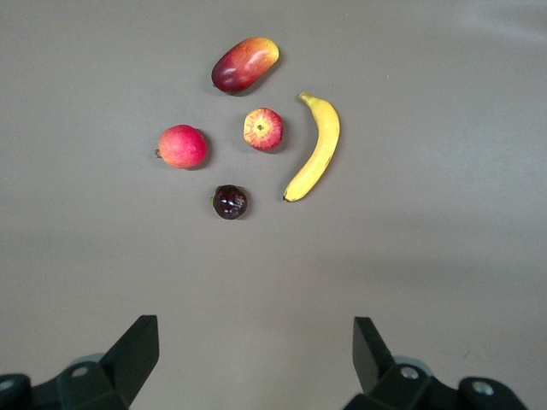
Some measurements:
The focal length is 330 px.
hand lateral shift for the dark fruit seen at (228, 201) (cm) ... 7 left
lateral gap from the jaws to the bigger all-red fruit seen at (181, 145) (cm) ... 15 left
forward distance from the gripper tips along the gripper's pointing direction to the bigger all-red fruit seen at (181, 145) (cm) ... 39
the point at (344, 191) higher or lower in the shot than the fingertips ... higher
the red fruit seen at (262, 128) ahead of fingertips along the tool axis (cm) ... 39
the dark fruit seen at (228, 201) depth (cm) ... 56
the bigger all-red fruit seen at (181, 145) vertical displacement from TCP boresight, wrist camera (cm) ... 13 up
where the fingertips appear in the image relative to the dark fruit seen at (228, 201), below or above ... below
